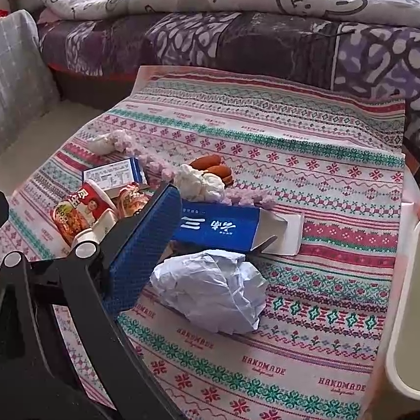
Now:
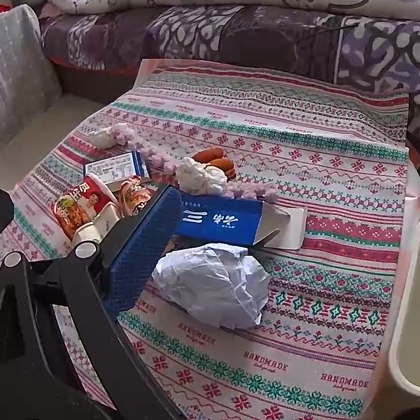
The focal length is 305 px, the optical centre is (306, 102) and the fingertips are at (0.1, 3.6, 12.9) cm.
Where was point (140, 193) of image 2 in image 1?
[138, 200]
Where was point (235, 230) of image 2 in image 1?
[232, 236]
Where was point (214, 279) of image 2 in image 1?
[212, 284]
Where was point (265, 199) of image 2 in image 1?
[262, 205]
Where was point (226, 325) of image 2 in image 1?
[224, 330]
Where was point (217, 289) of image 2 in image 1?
[215, 295]
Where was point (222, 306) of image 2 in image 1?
[220, 311]
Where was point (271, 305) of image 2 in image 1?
[269, 310]
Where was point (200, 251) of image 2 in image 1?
[198, 257]
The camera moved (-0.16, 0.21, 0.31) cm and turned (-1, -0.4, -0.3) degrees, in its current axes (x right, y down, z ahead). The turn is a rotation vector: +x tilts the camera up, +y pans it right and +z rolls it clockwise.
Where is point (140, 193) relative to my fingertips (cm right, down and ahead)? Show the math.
In image 1: (138, 200)
Lens distortion: too large to triangulate
Estimated depth ≈ 30.3 cm
Right of the camera ≈ -19.2 cm
Down from the camera ≈ 10.5 cm
From the fingertips = (right, down, depth) − fingertips = (-19.2, 10.5, 30.3) − (0.1, 3.6, 12.9) = (-19.3, 6.9, 17.4) cm
Is that point where the fingertips would close? no
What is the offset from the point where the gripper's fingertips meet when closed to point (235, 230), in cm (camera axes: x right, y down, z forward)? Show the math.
In image 1: (232, 236)
Lens distortion: too large to triangulate
Estimated depth ≈ 28.4 cm
Right of the camera ≈ -7.2 cm
Down from the camera ≈ 13.0 cm
From the fingertips = (right, down, depth) − fingertips = (-7.2, 13.0, 28.4) − (0.1, 3.6, 12.9) = (-7.3, 9.4, 15.5) cm
Is that point where the fingertips would close? no
